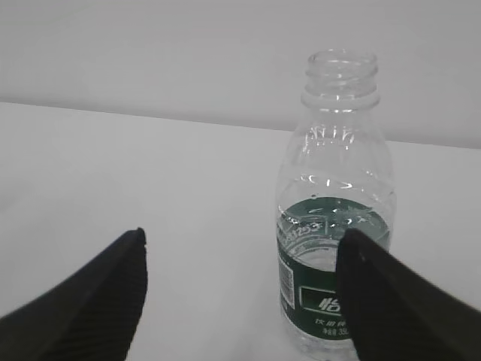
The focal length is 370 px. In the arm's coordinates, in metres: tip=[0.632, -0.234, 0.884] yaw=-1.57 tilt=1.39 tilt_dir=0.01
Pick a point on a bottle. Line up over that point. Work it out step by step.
Bottle: at (334, 169)
Spot straight below the gripper: below the image
Error right in the image ≈ 0.103 m
Error up in the image ≈ 0.241 m
Image right, in the arm's axes = (cos(yaw), sin(yaw)) = (cos(-1.57), sin(-1.57)) = (0.001, -1.000)
Image up, in the arm's axes = (-sin(yaw), cos(yaw)) = (1.000, 0.001)
Move = error right · image right + error up · image up = 0.103 · (0.001, -1.000) + 0.241 · (1.000, 0.001) = (0.241, -0.103) m
New position = tip + move = (0.632, -0.234) + (0.241, -0.103) = (0.873, -0.337) m
Length of the move = √(0.241² + (-0.103)²) = 0.262 m
Already lined up (within 0.02 m)? 0.262 ≥ 0.02, so no
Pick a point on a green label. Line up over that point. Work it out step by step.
Green label: at (311, 227)
Spot straight below the gripper: below the image
Error right in the image ≈ 0.035 m
Error up in the image ≈ 0.047 m
Image right, in the arm's axes = (cos(yaw), sin(yaw)) = (cos(-1.57), sin(-1.57)) = (0.001, -1.000)
Image up, in the arm's axes = (-sin(yaw), cos(yaw)) = (1.000, 0.001)
Move = error right · image right + error up · image up = 0.035 · (0.001, -1.000) + 0.047 · (1.000, 0.001) = (0.047, -0.035) m
New position = tip + move = (0.632, -0.234) + (0.047, -0.035) = (0.679, -0.269) m
Length of the move = √(0.047² + (-0.035)²) = 0.059 m
Already lined up (within 0.02 m)? 0.059 ≥ 0.02, so no
